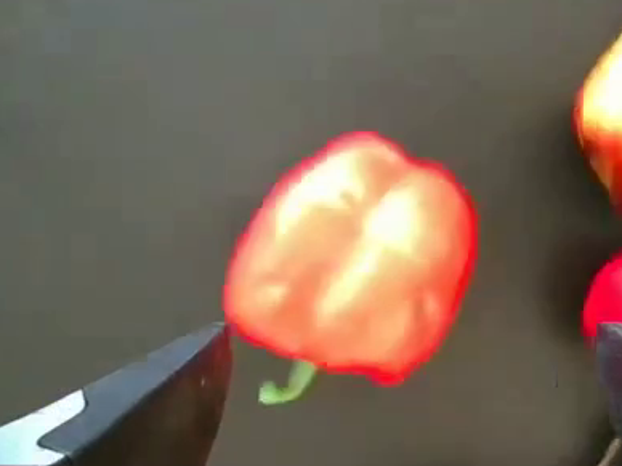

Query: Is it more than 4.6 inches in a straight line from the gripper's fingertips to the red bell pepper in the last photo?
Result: no
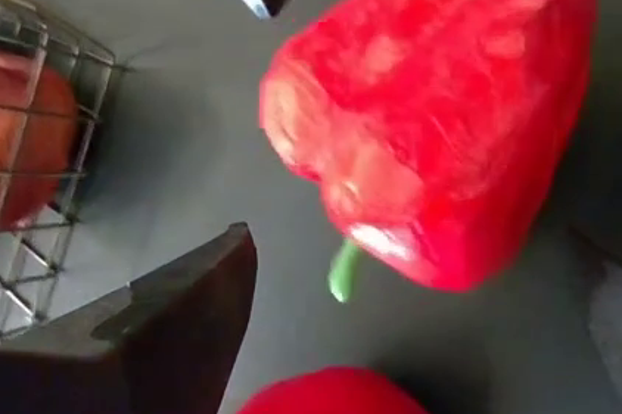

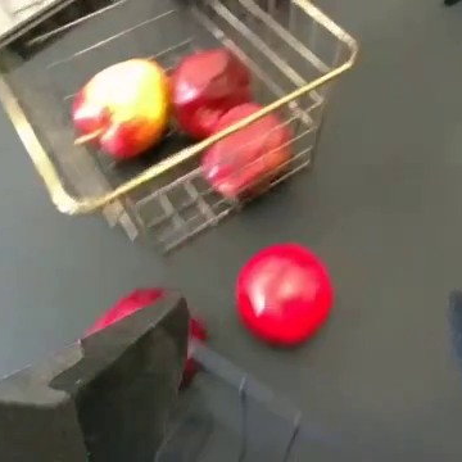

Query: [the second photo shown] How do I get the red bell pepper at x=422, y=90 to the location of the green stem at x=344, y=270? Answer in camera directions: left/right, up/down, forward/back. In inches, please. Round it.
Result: 1 to the left / 2 down / 3 forward
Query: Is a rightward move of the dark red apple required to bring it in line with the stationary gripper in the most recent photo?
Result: yes
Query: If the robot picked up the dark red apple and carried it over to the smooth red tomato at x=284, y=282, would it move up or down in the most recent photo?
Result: down
